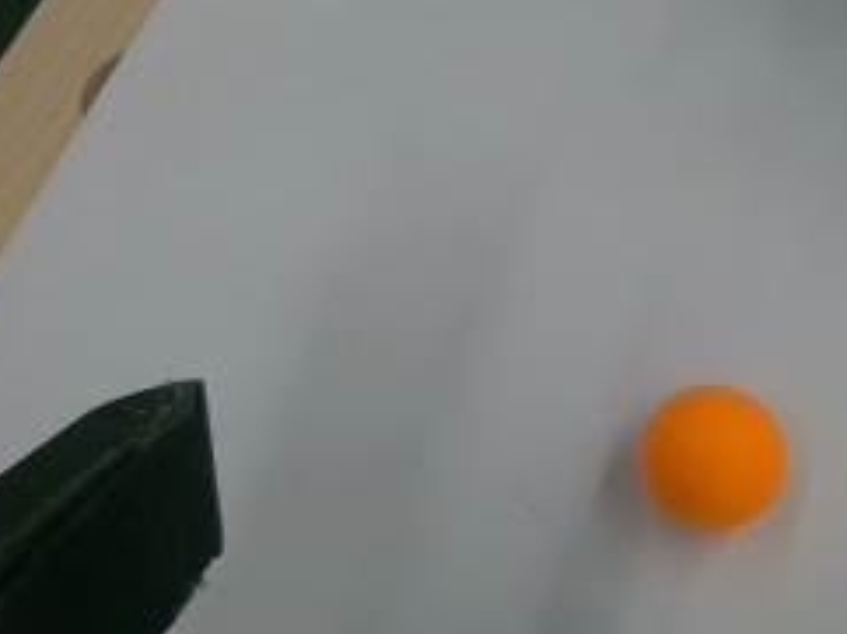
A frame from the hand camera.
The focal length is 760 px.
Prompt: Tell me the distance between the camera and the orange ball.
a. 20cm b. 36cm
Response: a. 20cm

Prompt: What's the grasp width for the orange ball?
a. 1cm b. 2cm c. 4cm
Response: c. 4cm

